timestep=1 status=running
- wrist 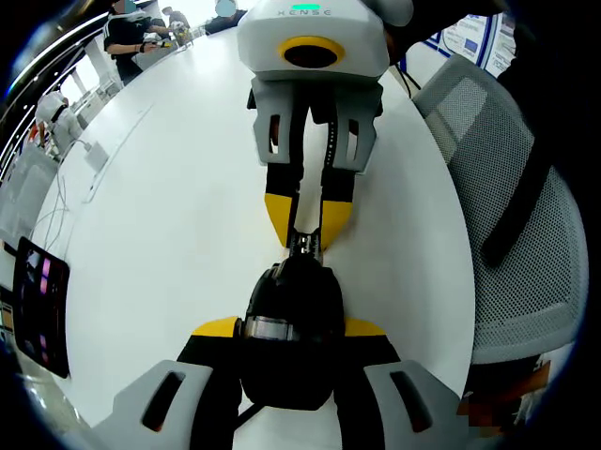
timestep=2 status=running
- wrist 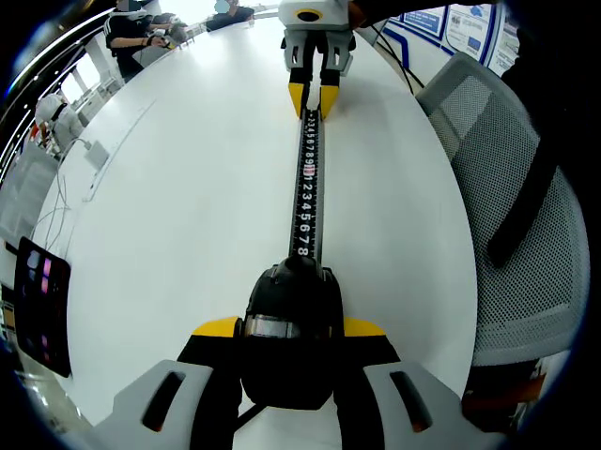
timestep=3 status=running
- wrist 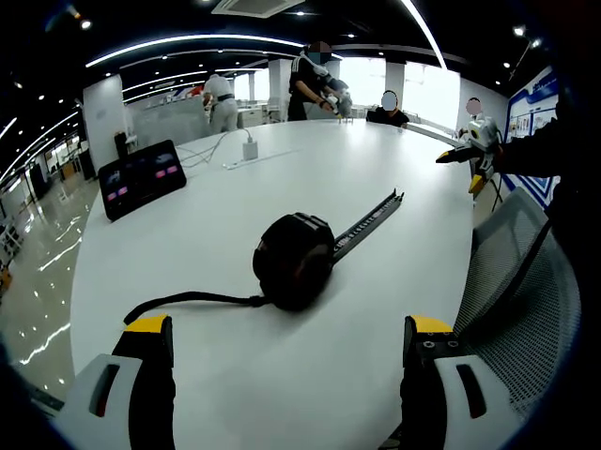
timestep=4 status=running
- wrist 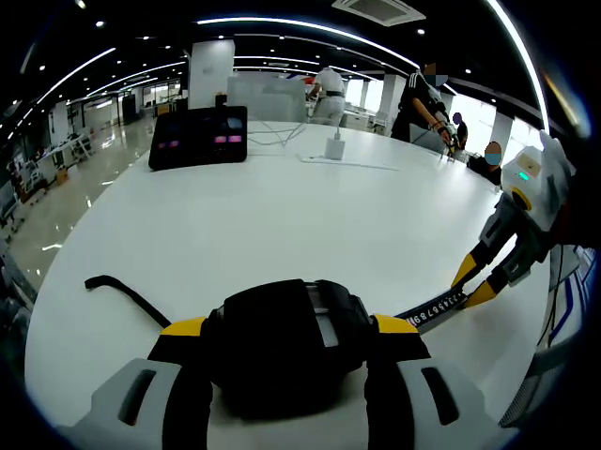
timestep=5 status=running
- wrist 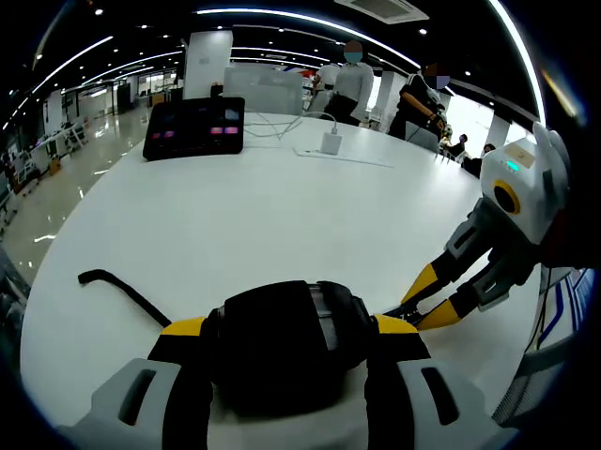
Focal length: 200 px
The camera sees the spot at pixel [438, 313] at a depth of 0.13 metres.
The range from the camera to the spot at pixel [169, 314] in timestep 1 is 0.16 metres.
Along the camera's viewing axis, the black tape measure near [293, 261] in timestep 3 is 0.16 metres out.
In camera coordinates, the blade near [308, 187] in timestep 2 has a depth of 0.19 metres.
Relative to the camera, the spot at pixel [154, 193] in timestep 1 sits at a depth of 0.21 metres.
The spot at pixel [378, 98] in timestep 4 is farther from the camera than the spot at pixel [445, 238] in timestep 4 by 4.63 metres.
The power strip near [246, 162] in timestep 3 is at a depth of 0.56 metres.
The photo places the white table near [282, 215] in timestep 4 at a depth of 0.27 metres.
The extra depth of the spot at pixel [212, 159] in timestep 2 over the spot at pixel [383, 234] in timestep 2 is 0.04 metres.
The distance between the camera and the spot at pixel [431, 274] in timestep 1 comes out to 0.16 metres.
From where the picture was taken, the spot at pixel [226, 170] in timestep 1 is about 0.22 metres away.
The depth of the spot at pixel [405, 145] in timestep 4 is 1.00 metres.
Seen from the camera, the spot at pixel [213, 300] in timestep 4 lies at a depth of 0.16 metres.
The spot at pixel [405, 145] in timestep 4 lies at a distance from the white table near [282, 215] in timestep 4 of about 1.11 metres.
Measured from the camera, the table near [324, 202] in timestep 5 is 0.31 metres away.
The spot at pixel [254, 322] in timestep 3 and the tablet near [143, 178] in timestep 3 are 0.44 metres apart.
